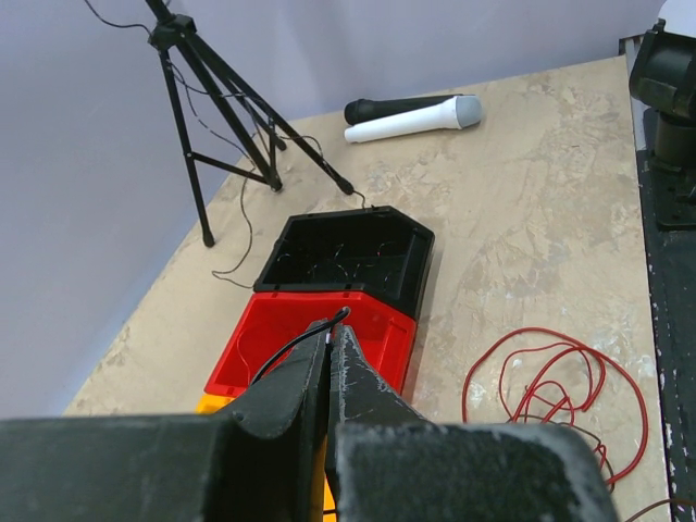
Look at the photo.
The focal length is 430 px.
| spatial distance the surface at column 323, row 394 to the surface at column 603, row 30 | 30.3 in |
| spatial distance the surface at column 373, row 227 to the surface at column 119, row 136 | 19.7 in |
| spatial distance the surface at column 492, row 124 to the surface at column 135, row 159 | 23.6 in |
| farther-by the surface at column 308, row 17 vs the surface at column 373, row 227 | 10.4 in |
